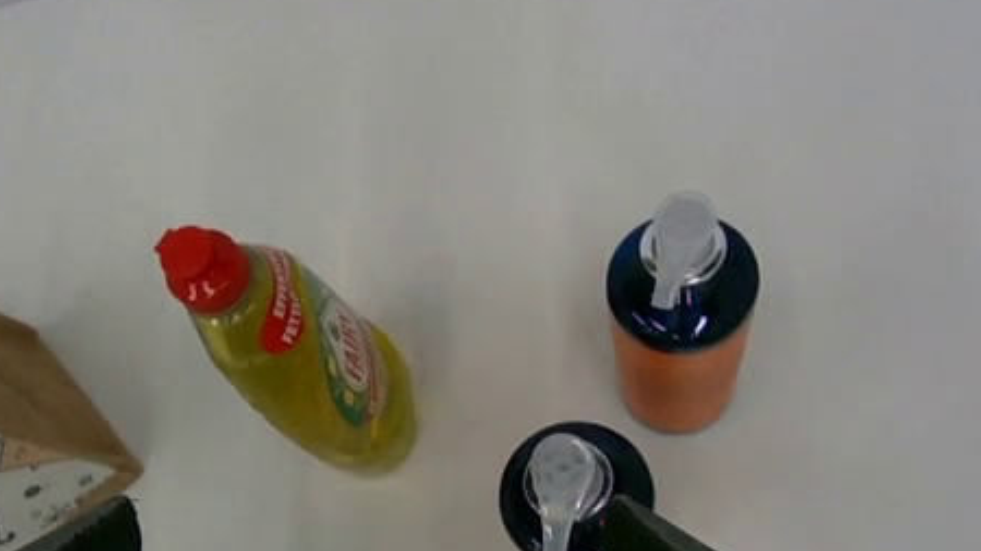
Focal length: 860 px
the red cap grip opening: 3.0 cm
depth of the red cap: 30.0 cm
lens-to-yellow bottle distance: 34.5 cm
